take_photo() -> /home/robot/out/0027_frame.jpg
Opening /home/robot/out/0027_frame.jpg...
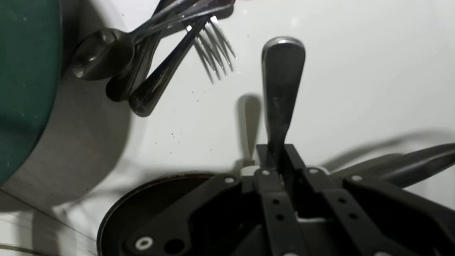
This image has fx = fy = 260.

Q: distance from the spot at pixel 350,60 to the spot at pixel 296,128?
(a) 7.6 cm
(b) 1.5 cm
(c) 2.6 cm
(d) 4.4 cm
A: a
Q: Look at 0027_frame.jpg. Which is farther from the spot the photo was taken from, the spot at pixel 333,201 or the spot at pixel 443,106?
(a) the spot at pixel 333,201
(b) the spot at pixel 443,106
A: b
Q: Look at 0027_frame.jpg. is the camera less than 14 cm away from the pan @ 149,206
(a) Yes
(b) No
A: b
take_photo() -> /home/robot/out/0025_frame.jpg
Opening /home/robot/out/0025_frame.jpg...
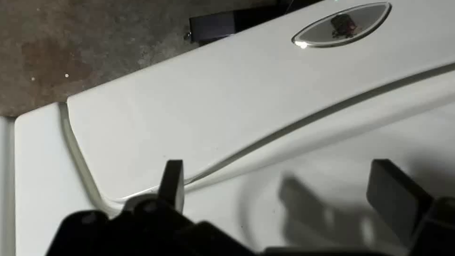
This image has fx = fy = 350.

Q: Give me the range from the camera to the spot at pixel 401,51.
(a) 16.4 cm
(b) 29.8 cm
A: b
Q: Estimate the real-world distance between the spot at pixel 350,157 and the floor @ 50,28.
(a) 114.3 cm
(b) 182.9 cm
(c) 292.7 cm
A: a
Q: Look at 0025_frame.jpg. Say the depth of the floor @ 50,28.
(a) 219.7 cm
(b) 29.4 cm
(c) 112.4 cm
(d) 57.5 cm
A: c
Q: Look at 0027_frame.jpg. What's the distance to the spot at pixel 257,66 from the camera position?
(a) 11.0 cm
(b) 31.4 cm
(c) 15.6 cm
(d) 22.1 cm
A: d
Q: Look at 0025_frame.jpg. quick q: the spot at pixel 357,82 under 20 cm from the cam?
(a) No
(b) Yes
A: a
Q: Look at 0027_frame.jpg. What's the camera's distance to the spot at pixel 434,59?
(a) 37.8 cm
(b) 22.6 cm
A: b
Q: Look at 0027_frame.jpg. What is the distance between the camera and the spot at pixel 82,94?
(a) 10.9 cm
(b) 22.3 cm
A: b
